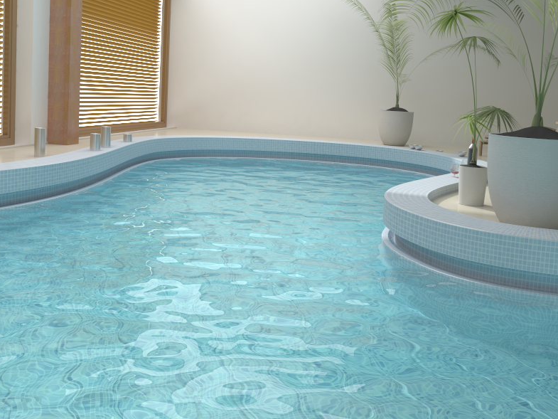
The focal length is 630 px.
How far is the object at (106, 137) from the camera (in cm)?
769.3
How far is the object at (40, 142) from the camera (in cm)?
706.7
